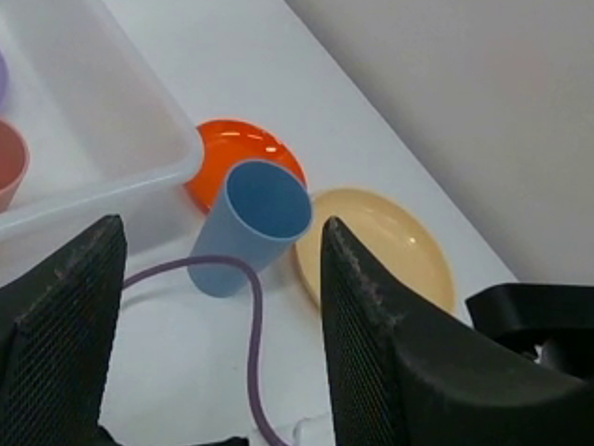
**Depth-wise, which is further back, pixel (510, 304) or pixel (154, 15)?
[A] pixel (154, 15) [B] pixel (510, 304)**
A

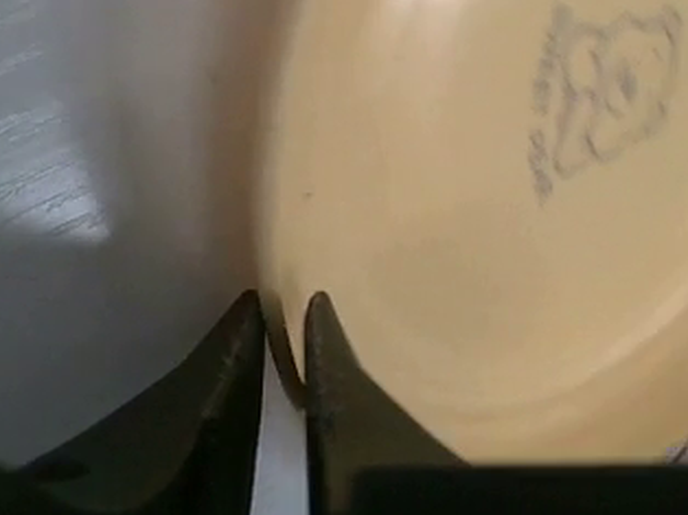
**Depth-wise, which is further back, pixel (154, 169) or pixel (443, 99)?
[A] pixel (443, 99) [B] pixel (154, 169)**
A

